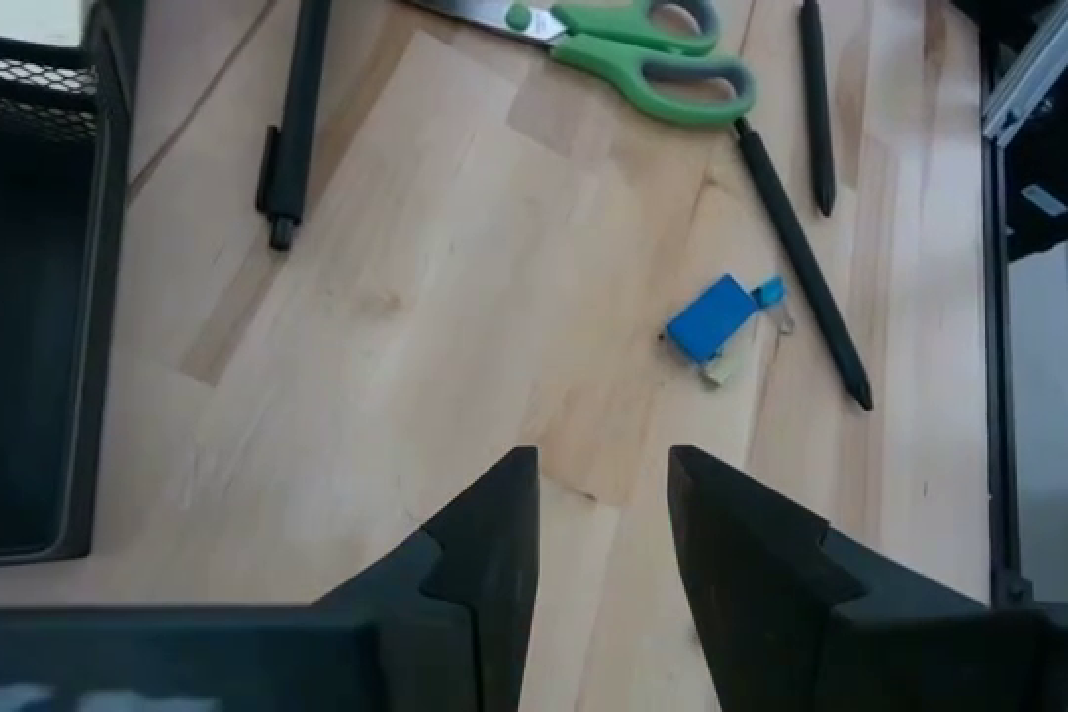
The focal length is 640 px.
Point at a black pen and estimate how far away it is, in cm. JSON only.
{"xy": [754, 155], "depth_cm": 29.6}
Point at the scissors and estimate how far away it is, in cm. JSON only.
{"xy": [606, 40], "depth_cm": 27.2}
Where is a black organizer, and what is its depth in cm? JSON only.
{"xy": [20, 107], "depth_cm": 15.2}
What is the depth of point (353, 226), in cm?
20.8
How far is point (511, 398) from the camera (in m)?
0.214
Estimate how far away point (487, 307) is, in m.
0.220
